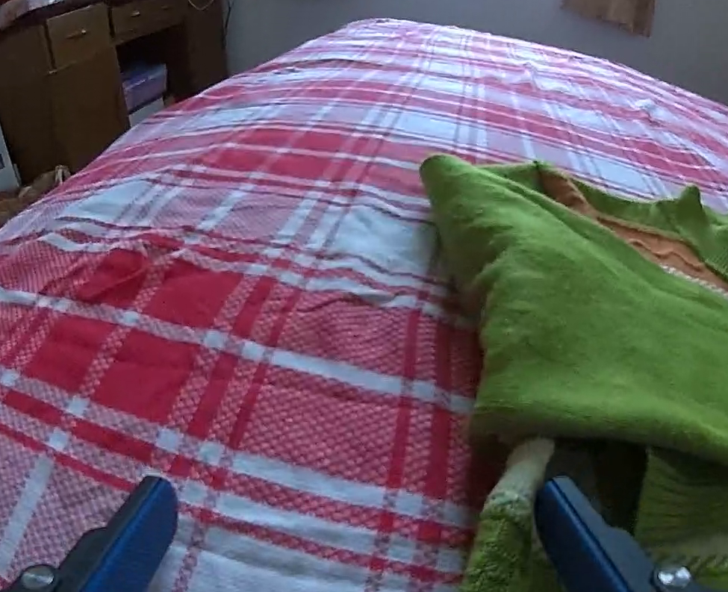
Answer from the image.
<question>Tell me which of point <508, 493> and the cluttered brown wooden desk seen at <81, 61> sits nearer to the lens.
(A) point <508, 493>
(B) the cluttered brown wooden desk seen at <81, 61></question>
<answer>(A) point <508, 493></answer>
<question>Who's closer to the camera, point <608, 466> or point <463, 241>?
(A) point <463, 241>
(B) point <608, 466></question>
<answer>(B) point <608, 466></answer>
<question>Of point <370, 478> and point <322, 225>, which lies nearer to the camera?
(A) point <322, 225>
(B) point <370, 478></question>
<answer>(B) point <370, 478></answer>
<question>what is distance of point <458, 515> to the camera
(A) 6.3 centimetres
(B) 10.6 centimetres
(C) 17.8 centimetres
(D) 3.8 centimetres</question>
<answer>(B) 10.6 centimetres</answer>
